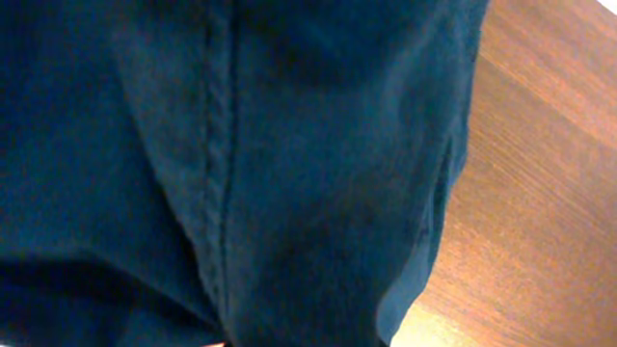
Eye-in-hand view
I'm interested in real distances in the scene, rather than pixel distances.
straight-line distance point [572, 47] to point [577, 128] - 0.100 metres
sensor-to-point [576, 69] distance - 0.378 metres
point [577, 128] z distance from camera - 0.374 metres
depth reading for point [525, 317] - 0.355 metres
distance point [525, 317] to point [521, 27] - 0.341 metres
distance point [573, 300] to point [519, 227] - 0.108 metres
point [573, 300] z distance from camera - 0.363 metres
